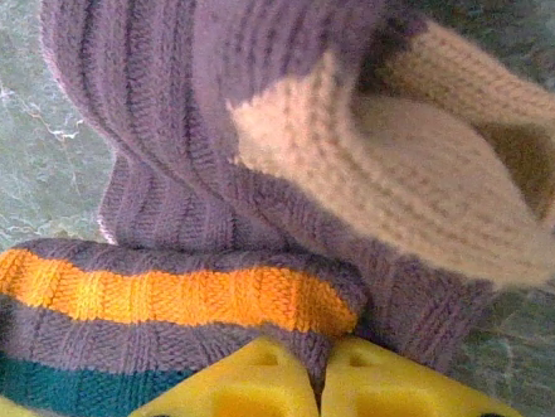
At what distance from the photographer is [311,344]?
0.081 metres

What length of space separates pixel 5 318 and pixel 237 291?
52 millimetres

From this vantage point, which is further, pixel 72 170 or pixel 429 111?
pixel 72 170

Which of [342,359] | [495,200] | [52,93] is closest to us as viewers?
[495,200]

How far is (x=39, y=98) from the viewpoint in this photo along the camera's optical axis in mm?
138

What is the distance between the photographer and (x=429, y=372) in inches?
2.95

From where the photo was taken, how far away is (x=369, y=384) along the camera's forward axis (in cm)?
7.2

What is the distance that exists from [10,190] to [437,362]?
0.476 feet

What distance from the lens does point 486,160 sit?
0.060m

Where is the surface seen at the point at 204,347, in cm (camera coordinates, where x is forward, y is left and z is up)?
(9.1, 1.3, -2.4)

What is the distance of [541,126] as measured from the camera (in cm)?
6.1

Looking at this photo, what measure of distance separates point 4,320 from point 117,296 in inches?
1.03

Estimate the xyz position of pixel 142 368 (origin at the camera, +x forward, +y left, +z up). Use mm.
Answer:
(94, 24, -29)

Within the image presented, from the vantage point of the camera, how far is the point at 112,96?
0.295 ft

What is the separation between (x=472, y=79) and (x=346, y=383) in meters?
0.046

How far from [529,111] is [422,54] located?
0.052ft

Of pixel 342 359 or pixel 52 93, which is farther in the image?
pixel 52 93

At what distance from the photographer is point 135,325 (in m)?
0.097

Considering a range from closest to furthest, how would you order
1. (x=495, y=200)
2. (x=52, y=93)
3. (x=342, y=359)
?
1. (x=495, y=200)
2. (x=342, y=359)
3. (x=52, y=93)

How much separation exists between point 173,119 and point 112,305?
1.53 inches

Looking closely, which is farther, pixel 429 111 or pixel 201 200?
pixel 201 200

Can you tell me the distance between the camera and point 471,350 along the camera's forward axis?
0.285 feet

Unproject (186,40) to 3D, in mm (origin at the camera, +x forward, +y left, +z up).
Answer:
(80, 15, 27)
